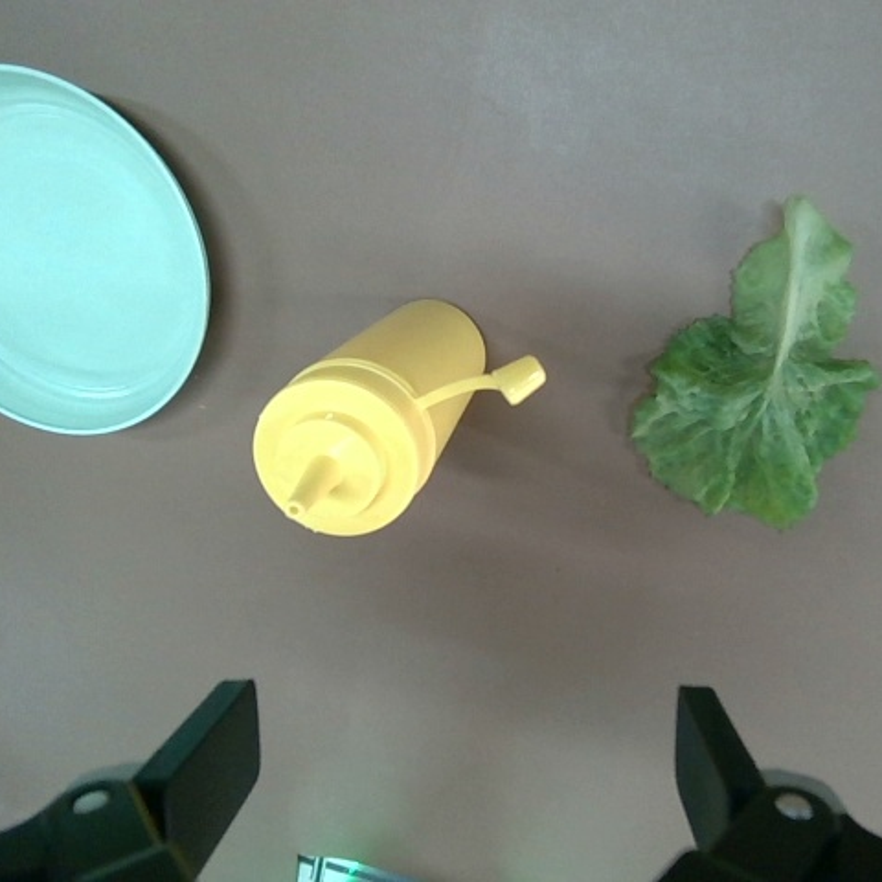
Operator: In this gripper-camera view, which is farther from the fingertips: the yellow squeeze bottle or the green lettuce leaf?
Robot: green lettuce leaf
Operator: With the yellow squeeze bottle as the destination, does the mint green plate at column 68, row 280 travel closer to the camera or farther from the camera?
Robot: closer
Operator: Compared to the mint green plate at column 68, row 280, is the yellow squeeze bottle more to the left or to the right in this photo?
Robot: right
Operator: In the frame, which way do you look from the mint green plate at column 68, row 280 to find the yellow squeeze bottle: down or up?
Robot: down
